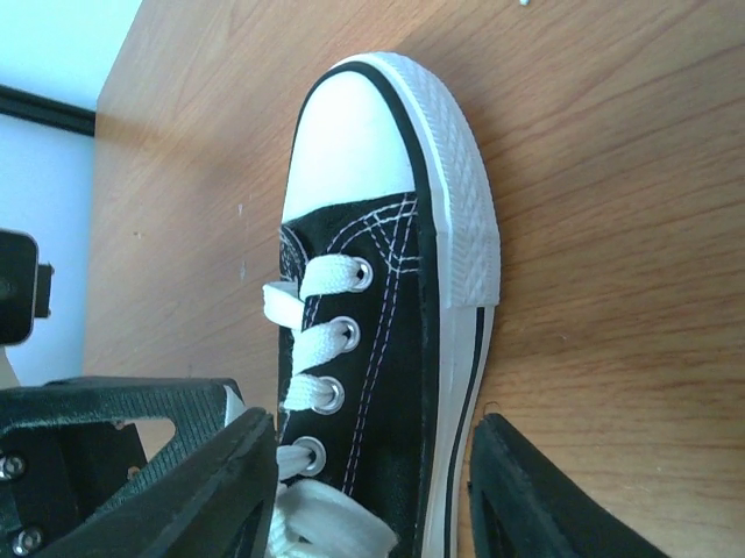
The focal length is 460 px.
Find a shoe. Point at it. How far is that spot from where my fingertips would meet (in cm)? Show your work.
Where the fingertips would meet: pixel (378, 439), depth ≈ 9.5 cm
Shoe: pixel (384, 299), depth ≈ 12.6 cm
Ahead = object depth - fingertip depth = 12.6 - 9.5 = 3.1 cm
Right of the fingertips ≈ 0.2 cm
Down from the fingertips ≈ -2.8 cm
Total distance = √(ahead² + right² + down²) = √(3.1² + 0.2² + (-2.8)²) = 4.2 cm
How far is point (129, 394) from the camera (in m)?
0.136
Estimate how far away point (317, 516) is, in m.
0.101
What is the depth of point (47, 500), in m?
0.138
